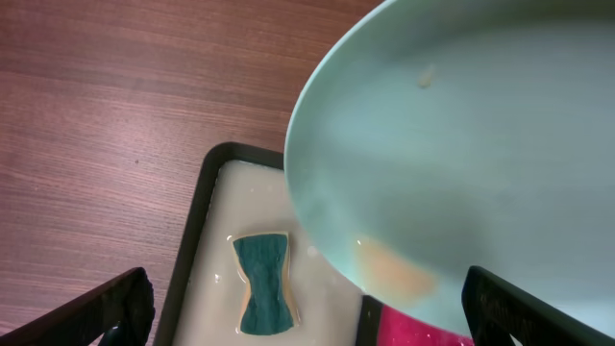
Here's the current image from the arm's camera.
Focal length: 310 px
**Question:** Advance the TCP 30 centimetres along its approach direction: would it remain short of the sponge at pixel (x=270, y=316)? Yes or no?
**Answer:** no

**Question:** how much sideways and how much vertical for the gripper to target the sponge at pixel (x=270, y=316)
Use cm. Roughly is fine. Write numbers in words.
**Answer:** three centimetres to the left and seventeen centimetres down

